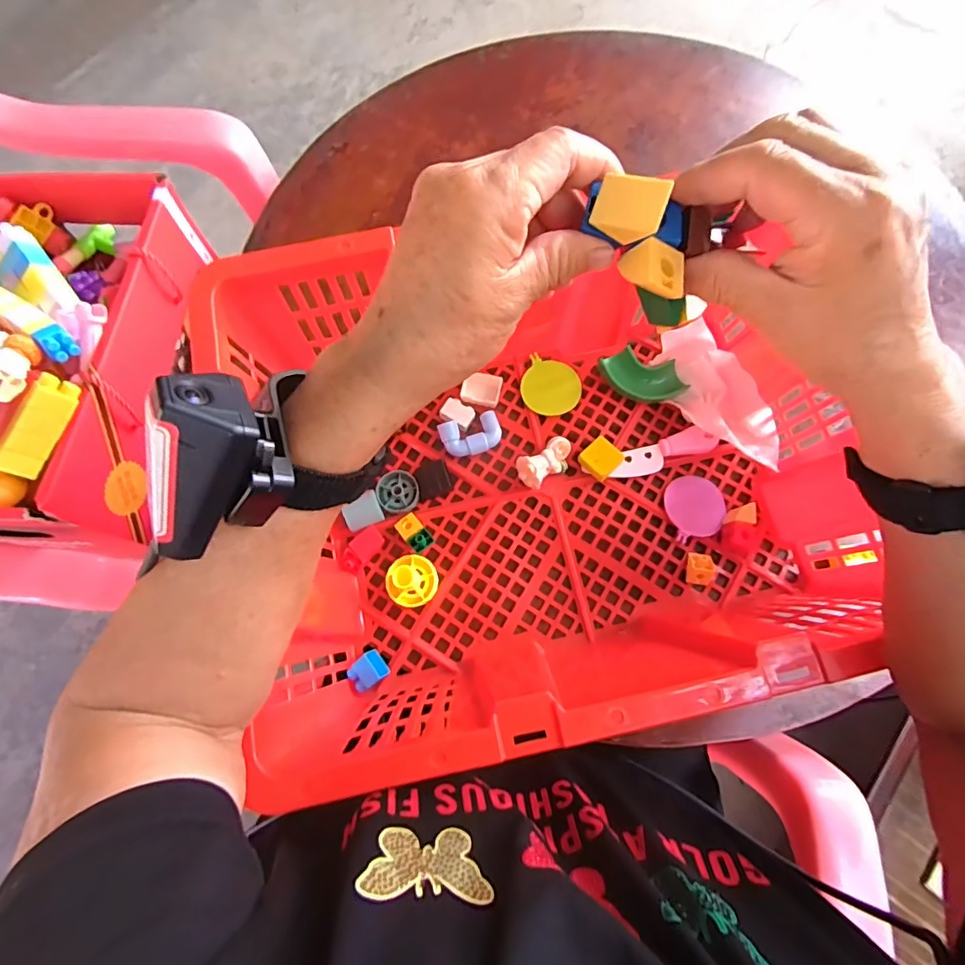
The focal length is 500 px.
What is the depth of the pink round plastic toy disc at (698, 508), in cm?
46.5
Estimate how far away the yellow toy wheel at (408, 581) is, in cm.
43.0
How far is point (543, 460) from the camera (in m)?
0.448
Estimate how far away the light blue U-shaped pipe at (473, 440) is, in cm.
47.9
